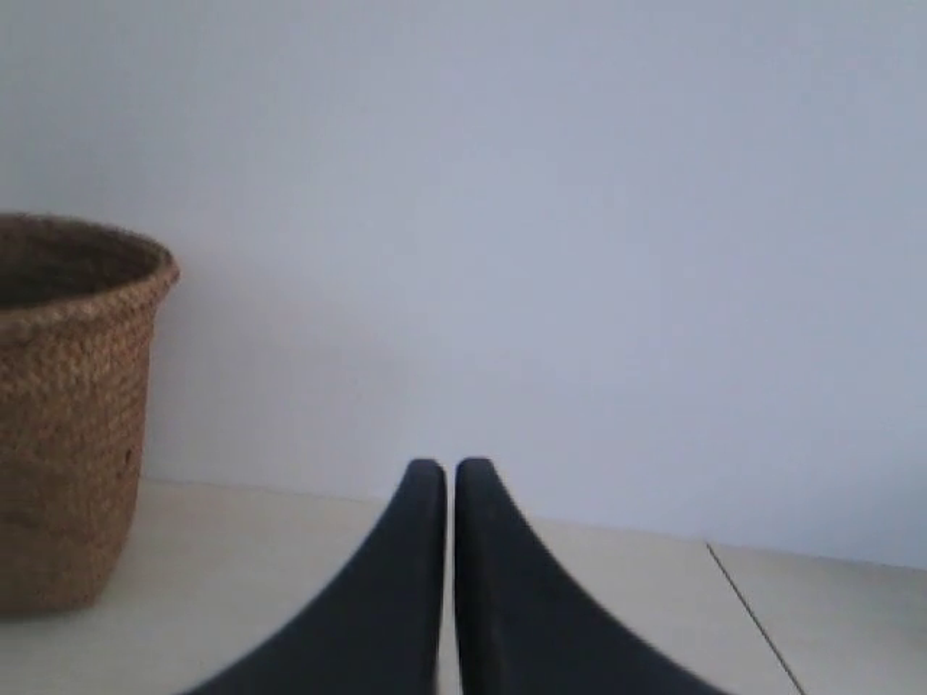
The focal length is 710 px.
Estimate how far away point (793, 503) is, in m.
0.713
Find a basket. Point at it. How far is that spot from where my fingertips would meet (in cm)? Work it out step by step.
Where the fingertips would meet: at (457, 504), depth: about 12.0 cm
Basket: at (65, 413), depth: about 46.3 cm
Forward = object depth - fingertip depth = 46.3 - 12.0 = 34.3 cm
Right of the fingertips: about -25.3 cm
Down from the fingertips: about 3.2 cm
Distance = sqrt(forward^2 + right^2 + down^2) = sqrt(34.3^2 + (-25.3)^2 + 3.2^2) = 42.7 cm
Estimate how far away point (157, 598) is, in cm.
54.4
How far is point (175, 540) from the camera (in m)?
0.610
